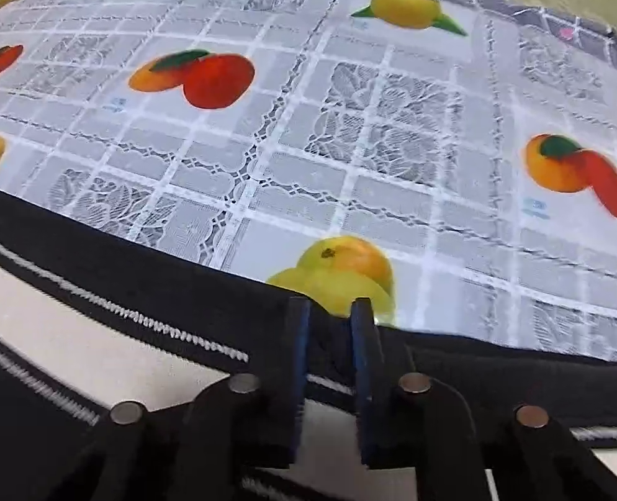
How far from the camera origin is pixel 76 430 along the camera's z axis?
0.105 metres

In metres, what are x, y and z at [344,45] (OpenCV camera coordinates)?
(0.022, -0.132, 0.221)

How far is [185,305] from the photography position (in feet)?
0.397

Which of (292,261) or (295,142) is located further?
(295,142)

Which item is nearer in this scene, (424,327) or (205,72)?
(424,327)

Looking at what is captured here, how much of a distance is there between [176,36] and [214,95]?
0.081m

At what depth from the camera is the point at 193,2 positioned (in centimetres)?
24.9

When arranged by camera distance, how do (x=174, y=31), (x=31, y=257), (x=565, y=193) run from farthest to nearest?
(x=174, y=31) > (x=565, y=193) > (x=31, y=257)

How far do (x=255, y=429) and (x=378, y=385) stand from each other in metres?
0.028

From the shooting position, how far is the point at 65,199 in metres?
0.166

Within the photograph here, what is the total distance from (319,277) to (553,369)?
0.322ft

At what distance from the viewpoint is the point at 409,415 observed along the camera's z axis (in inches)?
2.83

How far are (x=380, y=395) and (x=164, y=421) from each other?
4.6cm

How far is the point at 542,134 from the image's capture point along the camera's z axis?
0.190 meters

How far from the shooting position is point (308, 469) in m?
0.100

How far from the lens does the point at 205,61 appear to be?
21.4 cm

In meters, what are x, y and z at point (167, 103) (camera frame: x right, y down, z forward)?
(-0.082, -0.082, 0.198)

